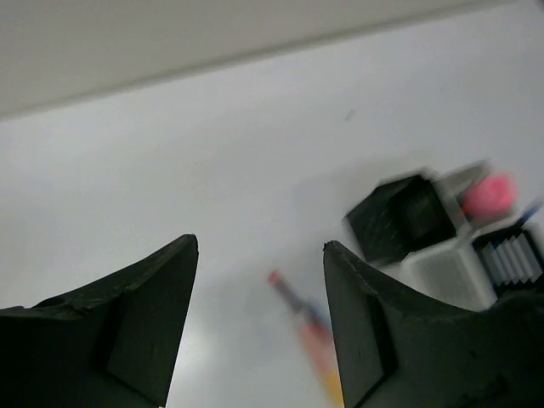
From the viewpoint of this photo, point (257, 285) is 42.5 cm away.
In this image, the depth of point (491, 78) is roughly 58.9 cm.
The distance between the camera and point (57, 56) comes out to 39.7 cm.
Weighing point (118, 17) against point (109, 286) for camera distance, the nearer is point (109, 286).
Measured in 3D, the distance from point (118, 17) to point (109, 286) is 40.1 cm.
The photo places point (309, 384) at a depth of 39.8 cm.
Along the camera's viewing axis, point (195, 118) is 48.3 cm out.
